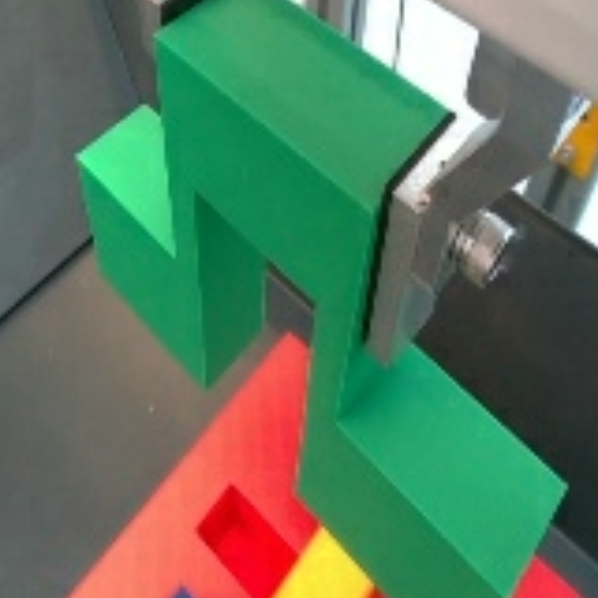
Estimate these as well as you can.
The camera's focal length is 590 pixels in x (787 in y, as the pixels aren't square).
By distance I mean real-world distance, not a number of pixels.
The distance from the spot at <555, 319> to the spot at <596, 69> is 0.332m.
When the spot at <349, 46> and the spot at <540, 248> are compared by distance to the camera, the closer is the spot at <349, 46>.
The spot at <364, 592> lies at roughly 0.315m from the camera.
